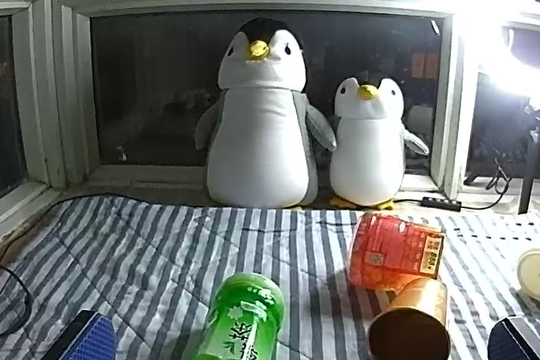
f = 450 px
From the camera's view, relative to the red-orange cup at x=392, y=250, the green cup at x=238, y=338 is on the left.
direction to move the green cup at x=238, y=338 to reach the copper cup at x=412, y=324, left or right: right
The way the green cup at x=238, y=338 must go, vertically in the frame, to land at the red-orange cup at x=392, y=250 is up.
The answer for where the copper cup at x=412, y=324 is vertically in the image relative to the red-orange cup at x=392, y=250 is down.
